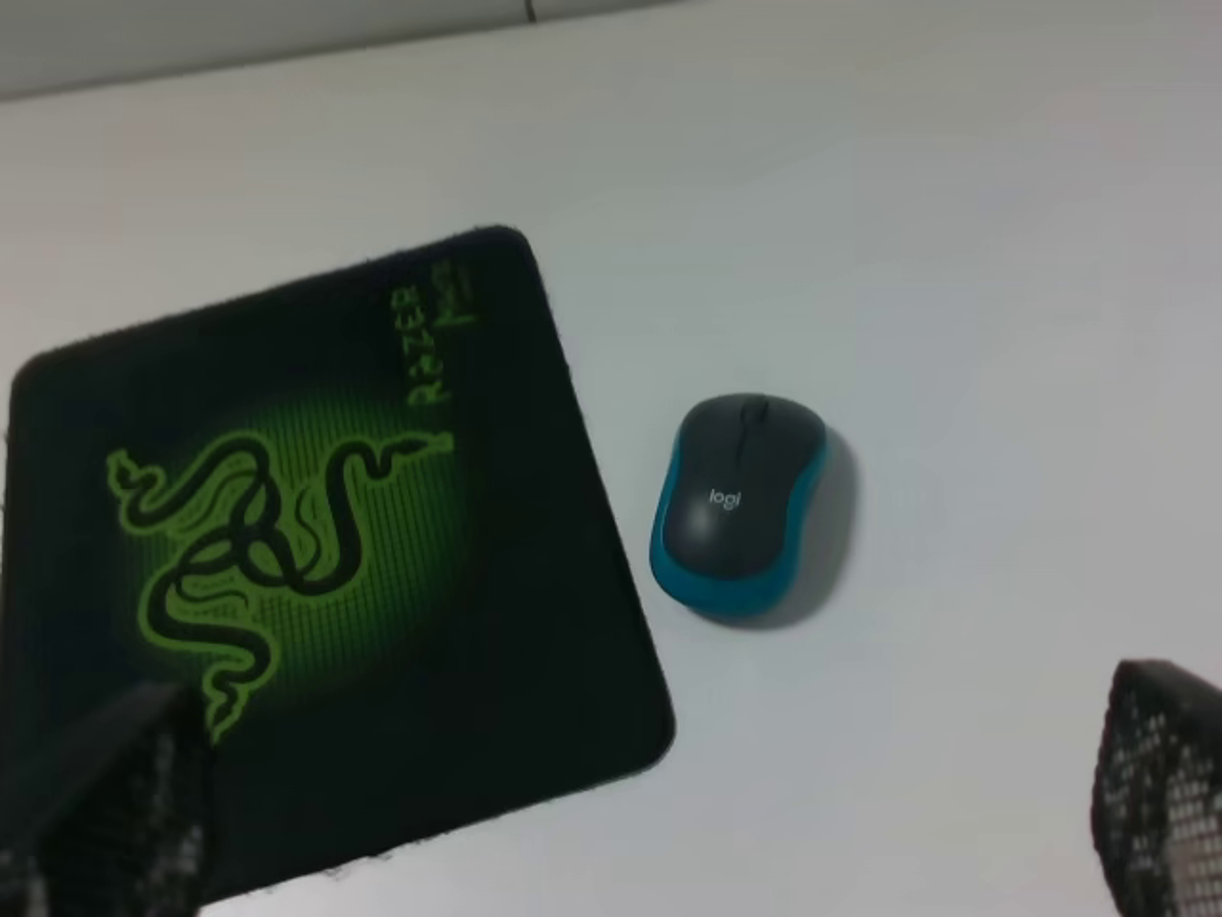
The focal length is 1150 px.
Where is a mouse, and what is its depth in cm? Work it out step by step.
Location: (749, 457)
Edge pixels: (665, 484), (803, 522)
Span in the image = sqrt((803 - 665)^2 + (522 - 484)^2) = 143 px
Physical span: about 5.1 cm
Distance = focal length * physical span / span in the image = 1150 * 5.1 / 143 = 41.0 cm
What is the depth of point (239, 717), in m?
0.426
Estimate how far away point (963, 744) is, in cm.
38.2
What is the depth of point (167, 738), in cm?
11.0
